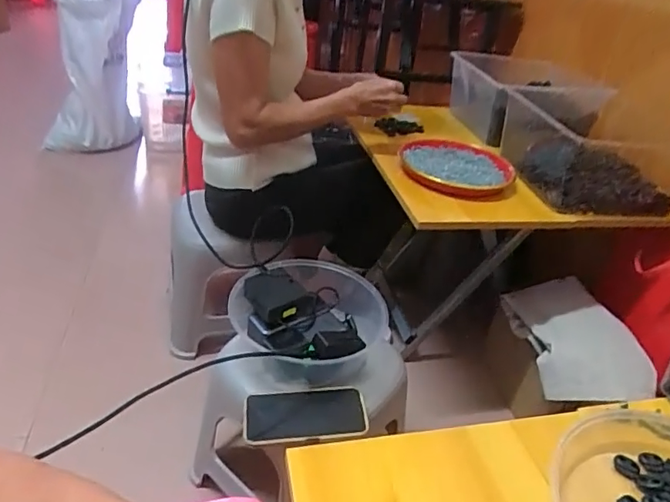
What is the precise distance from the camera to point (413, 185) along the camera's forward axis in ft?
3.079

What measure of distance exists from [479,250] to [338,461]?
107.2 cm

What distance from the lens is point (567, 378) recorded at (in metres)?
0.941

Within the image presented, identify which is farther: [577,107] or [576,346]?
[577,107]

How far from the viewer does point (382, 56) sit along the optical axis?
241.4cm

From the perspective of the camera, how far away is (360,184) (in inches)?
41.70

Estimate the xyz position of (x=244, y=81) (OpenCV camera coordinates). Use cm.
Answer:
(-16.1, -30.0, 90.8)

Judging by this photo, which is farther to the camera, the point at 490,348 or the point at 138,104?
the point at 138,104

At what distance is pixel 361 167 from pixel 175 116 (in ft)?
4.083

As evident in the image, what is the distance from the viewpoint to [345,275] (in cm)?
85.8

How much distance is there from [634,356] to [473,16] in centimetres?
151.1

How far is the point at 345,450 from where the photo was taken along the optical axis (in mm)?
434

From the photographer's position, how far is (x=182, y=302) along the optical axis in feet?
3.844

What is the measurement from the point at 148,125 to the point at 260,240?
57.58 inches

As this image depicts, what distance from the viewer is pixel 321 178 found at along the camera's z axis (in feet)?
3.471

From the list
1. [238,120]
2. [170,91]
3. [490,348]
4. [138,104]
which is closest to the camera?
[238,120]

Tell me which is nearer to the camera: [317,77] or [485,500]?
[485,500]

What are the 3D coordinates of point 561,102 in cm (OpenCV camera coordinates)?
(49.5, -32.6, 110.3)

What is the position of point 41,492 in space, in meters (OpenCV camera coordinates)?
(-0.183, 0.150, 0.321)

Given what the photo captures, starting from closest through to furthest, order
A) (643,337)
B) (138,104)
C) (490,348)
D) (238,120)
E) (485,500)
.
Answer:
(485,500), (238,120), (643,337), (490,348), (138,104)

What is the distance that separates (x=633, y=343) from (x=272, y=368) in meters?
0.634

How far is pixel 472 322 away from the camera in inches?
49.59

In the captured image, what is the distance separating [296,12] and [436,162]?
1.255 ft
